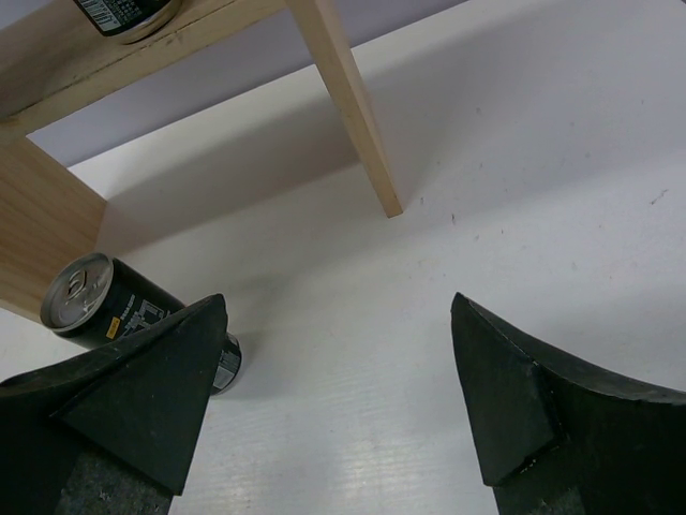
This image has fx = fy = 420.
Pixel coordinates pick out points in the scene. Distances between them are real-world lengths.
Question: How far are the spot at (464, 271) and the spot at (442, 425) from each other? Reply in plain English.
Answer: Straight-line distance, the spot at (464, 271) to the spot at (442, 425): 0.116 meters.

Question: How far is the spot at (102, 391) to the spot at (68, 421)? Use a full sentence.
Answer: The segment joining the spot at (102, 391) and the spot at (68, 421) has a length of 0.010 meters.

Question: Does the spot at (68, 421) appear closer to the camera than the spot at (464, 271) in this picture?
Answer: yes

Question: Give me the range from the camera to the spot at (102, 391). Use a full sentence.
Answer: The camera is separated from the spot at (102, 391) by 0.079 meters.

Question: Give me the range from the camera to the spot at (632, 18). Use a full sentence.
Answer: The distance between the lens and the spot at (632, 18) is 0.413 meters.

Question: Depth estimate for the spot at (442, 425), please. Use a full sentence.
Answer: The z-distance from the camera to the spot at (442, 425) is 0.278 meters.

